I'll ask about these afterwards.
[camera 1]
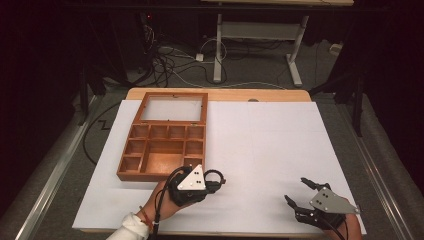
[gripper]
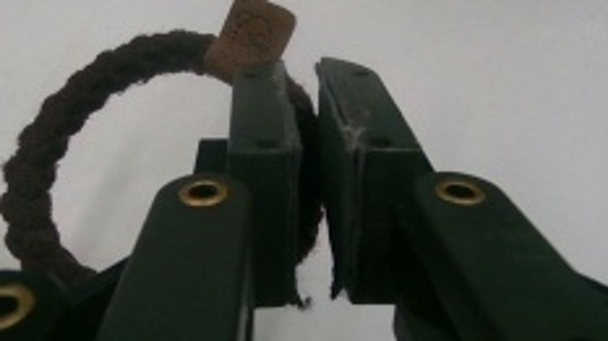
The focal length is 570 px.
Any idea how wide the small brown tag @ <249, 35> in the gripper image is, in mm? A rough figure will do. 12mm
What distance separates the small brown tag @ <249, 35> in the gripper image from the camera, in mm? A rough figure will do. 109mm
